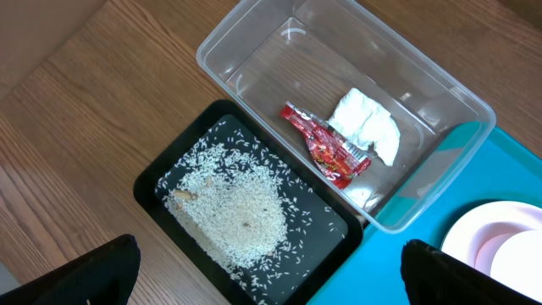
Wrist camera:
| more distant of the point at (434,183) / the point at (71,124) | the point at (71,124) |
| nearest pick (the point at (478,80), the point at (499,235)) | the point at (499,235) |
| estimated depth of the point at (504,18) | 42.4 centimeters |
